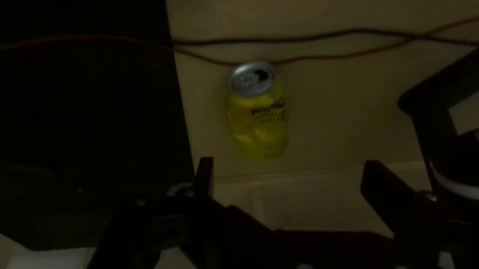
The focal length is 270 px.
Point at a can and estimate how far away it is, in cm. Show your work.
Pixel: (255, 105)
Opposite edges: (226, 111), (285, 109)
Size in the image = sqrt((285 - 226)^2 + (111 - 109)^2) = 59 px
Actual size ≈ 6.6 cm
Distance = focal length * actual size / size in the image = 270 * 6.6 / 59 = 30.2 cm
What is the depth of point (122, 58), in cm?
28.9
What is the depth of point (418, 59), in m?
0.336
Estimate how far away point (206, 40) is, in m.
0.285
